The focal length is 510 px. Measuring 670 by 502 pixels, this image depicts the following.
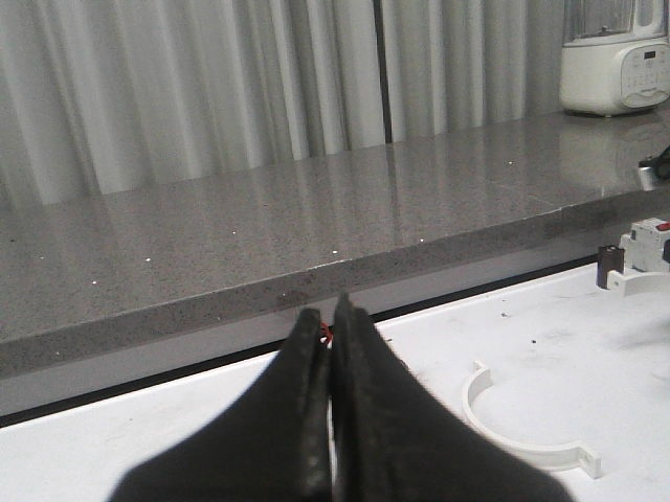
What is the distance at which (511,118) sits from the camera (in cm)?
139.4

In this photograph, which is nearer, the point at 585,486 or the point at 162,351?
the point at 585,486

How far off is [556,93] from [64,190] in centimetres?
124.4

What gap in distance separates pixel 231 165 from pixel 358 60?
1.280 ft

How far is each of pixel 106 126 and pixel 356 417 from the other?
114.1 centimetres

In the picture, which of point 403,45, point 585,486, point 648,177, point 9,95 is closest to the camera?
point 585,486

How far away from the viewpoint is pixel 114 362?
1.893ft

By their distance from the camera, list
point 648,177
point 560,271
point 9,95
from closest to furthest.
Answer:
point 648,177, point 560,271, point 9,95

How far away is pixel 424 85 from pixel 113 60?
2.347 ft

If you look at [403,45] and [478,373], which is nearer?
[478,373]

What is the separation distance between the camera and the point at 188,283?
2.001 feet

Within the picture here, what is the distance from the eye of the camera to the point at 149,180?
1.18 meters

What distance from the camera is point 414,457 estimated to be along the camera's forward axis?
0.212ft

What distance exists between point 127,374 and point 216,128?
72.3 centimetres

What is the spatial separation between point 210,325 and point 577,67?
1079mm

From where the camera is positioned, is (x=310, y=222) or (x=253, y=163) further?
(x=253, y=163)

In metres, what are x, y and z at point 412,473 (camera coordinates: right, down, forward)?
(0.009, 0.029, 0.061)

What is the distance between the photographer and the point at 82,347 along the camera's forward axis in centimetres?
55.8

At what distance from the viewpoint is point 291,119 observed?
1.20 m

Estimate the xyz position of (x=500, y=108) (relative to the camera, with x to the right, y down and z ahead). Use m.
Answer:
(0.446, -0.324, 1.395)

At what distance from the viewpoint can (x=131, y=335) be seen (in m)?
0.57

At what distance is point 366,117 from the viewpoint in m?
1.26

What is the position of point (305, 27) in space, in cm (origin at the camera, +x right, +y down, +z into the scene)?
(-7.0, -45.6, 117.4)
